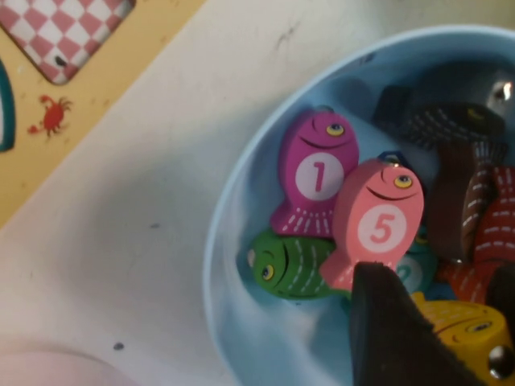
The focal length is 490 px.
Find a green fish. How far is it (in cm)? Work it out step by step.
Position in the image: (285, 263)
Opposite edges: (294, 299), (304, 237)
Span in pixels = sqrt((304 - 294)^2 + (299 - 237)^2) = 63 px
Real span: about 1.9 cm
Distance = focal length * real span / span in pixels = 490 * 1.9 / 63 = 14.8 cm
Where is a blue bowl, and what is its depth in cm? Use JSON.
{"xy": [294, 346], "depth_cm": 16.2}
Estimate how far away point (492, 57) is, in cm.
12.3
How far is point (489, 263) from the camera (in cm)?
12.9
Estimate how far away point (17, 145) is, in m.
0.154
